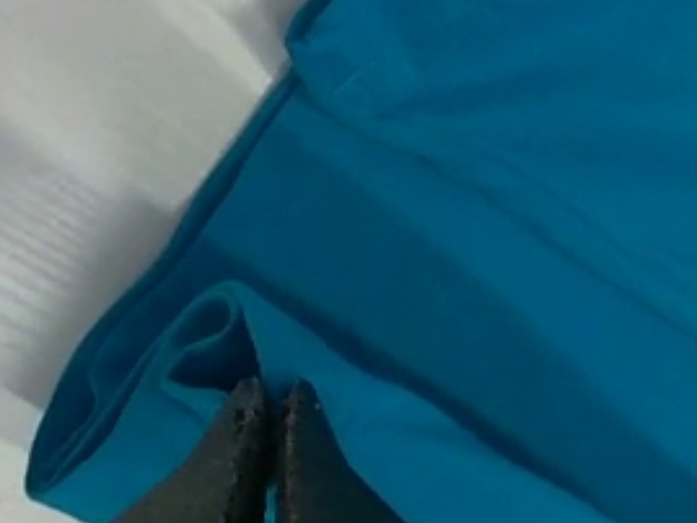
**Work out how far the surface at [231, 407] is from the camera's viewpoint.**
137 mm

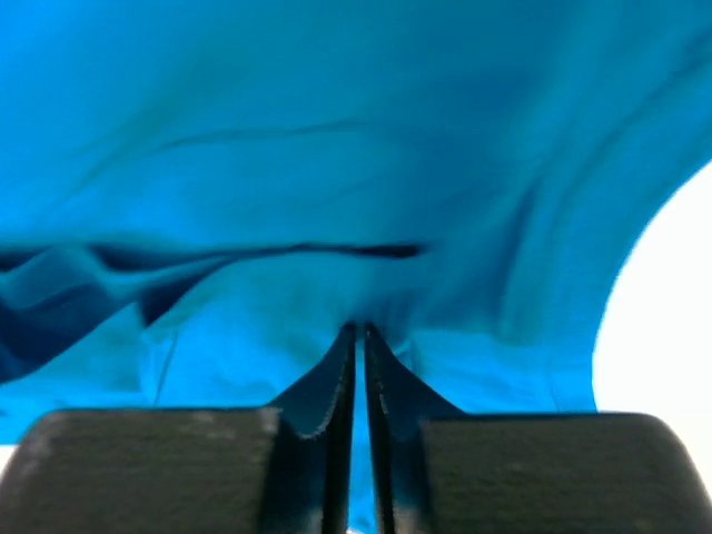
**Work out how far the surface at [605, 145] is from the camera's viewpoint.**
101 mm

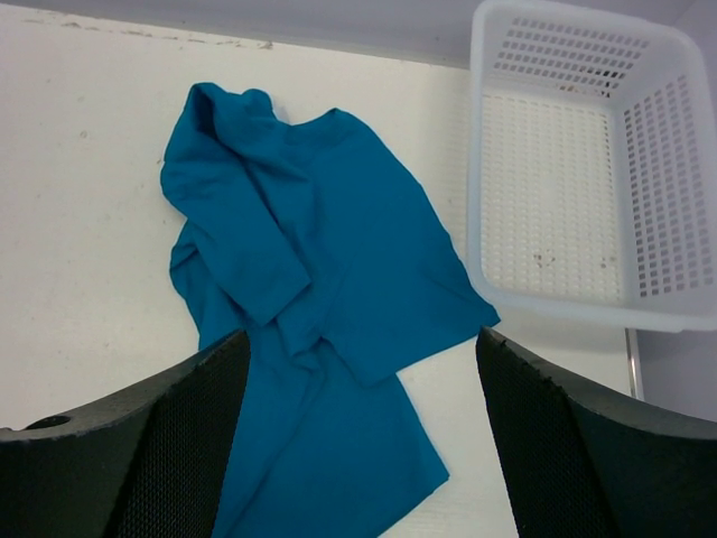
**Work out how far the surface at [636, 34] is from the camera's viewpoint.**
490 mm

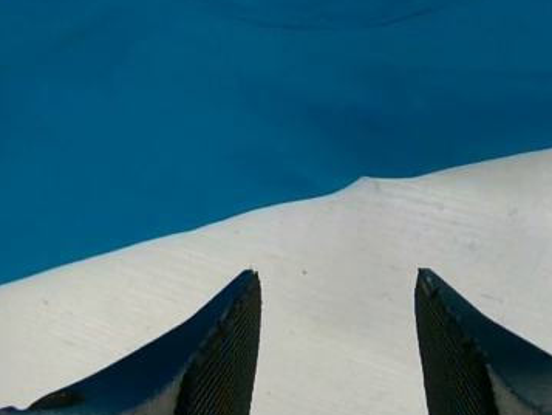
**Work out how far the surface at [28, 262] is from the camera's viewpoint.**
293 mm

